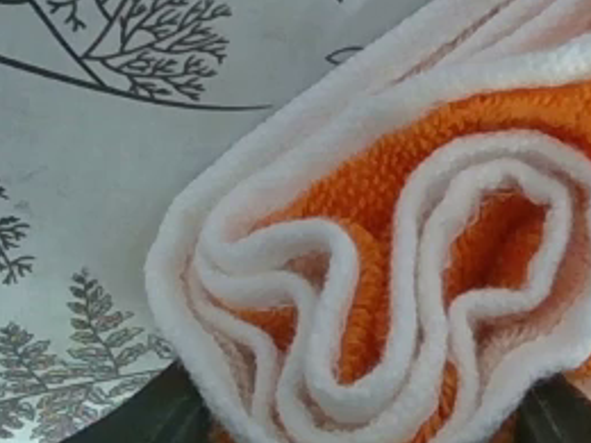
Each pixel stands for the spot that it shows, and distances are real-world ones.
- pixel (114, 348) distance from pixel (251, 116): 4.1cm
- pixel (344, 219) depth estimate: 12.3cm
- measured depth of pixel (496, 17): 12.5cm
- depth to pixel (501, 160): 12.2cm
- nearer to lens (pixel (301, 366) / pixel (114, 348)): pixel (301, 366)
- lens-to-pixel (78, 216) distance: 12.7cm
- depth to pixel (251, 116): 12.7cm
